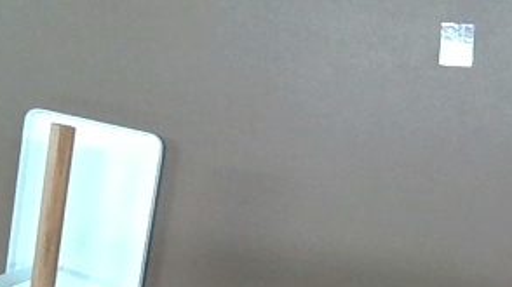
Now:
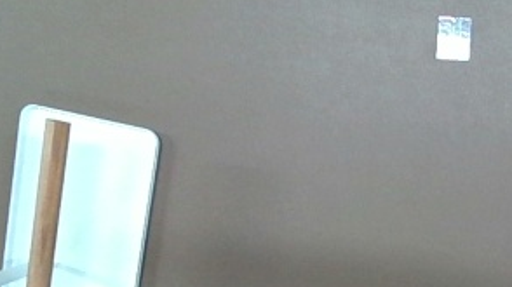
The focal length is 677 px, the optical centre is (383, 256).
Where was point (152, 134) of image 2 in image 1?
[155, 138]
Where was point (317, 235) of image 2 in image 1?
[320, 240]
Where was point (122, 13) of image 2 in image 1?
[127, 18]
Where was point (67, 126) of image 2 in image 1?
[71, 130]
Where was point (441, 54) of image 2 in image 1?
[444, 60]
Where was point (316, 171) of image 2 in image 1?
[318, 176]
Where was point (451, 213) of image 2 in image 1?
[454, 218]
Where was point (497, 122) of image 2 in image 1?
[499, 128]
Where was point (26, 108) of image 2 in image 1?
[31, 112]
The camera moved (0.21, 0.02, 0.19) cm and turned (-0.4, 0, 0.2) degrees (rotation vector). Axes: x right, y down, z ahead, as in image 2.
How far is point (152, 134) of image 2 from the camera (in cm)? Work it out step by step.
Match in image 1: (155, 138)
Lens distortion: small
Corrected for the turn = (155, 138) rotated by (0.4, 0, -0.2) degrees = (154, 134)
Disparity in x = 154 - 152 = 2 px, too small to triangulate
Depth ≈ 50.3 cm
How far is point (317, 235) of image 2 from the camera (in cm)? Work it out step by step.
Match in image 1: (320, 240)
Lens distortion: small
Corrected for the turn = (320, 240) rotated by (0.4, 0, -0.2) degrees = (320, 235)
Disparity in x = 320 - 317 = 3 px, too small to triangulate
Depth ≈ 51.7 cm
